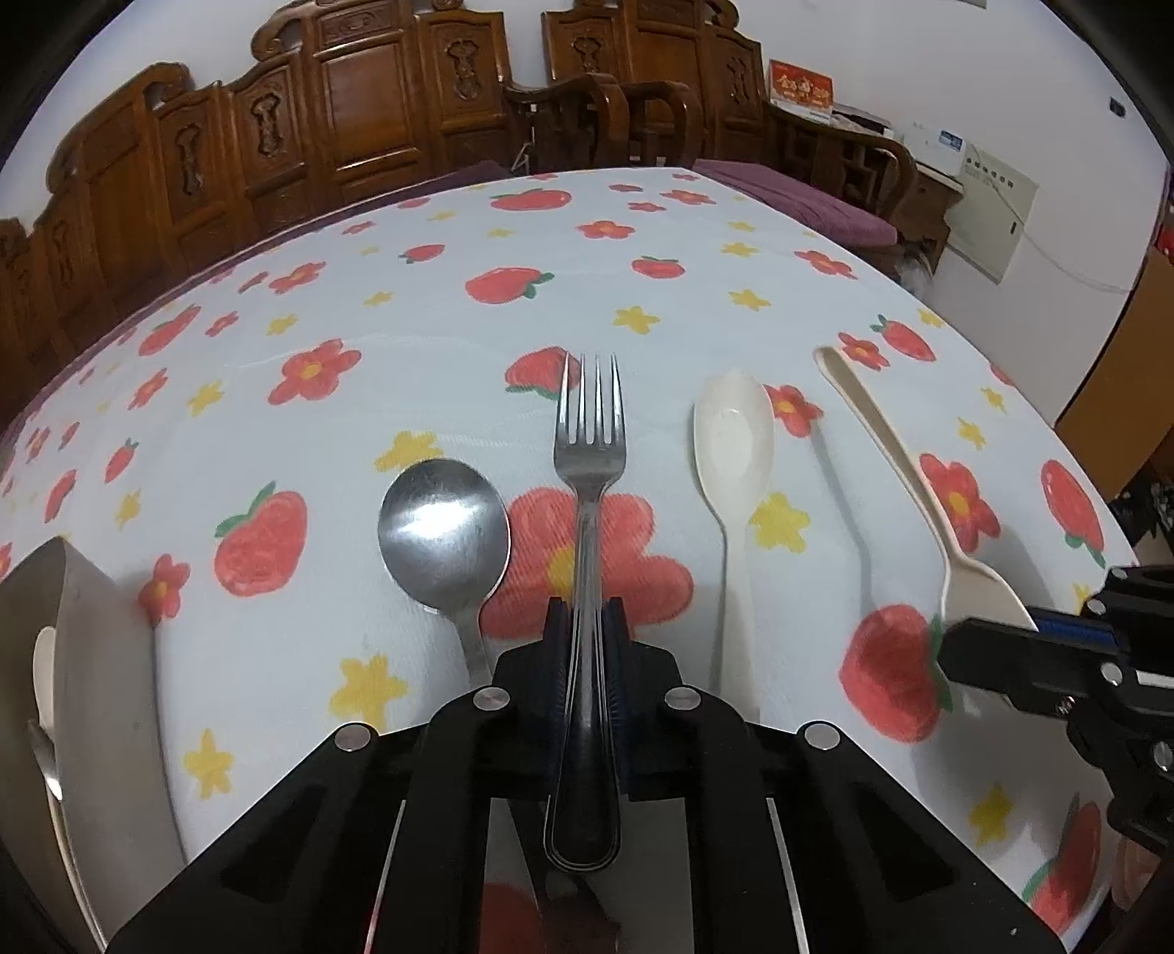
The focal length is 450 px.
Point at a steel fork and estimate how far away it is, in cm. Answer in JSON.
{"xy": [580, 836], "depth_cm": 8.3}
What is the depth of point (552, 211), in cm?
34.2
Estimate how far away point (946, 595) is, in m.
0.087
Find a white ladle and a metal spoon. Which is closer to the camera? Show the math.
White ladle: pixel (731, 412), depth ≈ 17.1 cm
Metal spoon: pixel (442, 518), depth ≈ 12.7 cm
Comparison: 12.7 < 17.1
Closer to the camera: metal spoon
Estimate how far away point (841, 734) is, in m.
0.064
